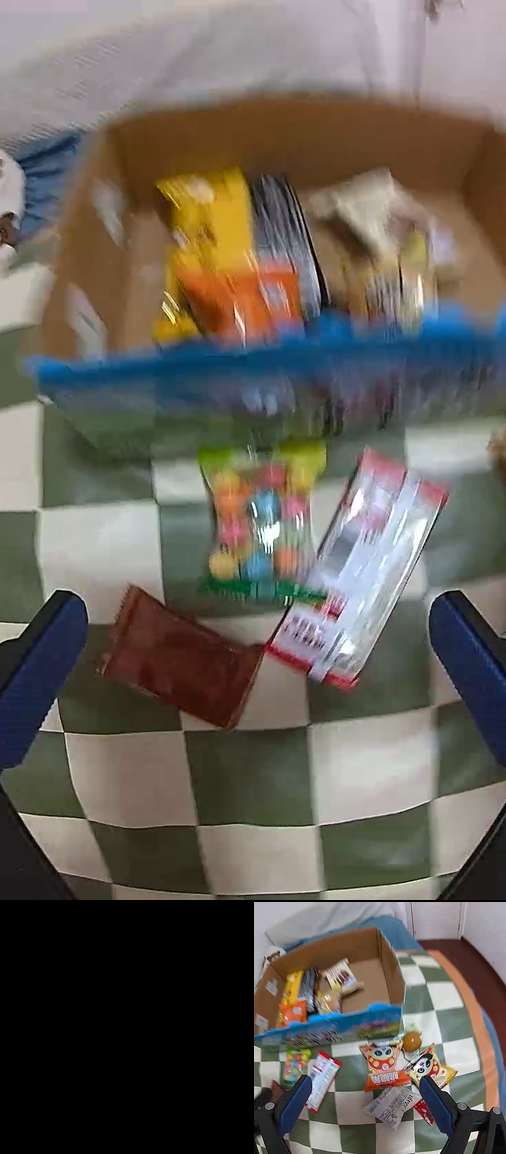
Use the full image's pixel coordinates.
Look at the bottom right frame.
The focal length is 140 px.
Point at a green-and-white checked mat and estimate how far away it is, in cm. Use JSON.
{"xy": [361, 1139], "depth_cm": 23.7}
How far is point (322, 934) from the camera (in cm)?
123.1
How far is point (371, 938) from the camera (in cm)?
29.4
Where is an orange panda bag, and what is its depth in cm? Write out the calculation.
Position in the image: (381, 1065)
Edges: (379, 1042), (387, 1086)
Size in the image = sqrt((387 - 379)^2 + (1086 - 1042)^2) = 45 px
Actual size: about 8.8 cm
Distance from the camera = focal length * actual size / size in the image = 140 * 8.8 / 45 = 27.4 cm
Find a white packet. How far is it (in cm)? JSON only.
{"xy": [393, 1106], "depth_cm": 24.9}
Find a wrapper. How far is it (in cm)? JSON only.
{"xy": [412, 1038], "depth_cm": 26.4}
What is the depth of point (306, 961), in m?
0.334
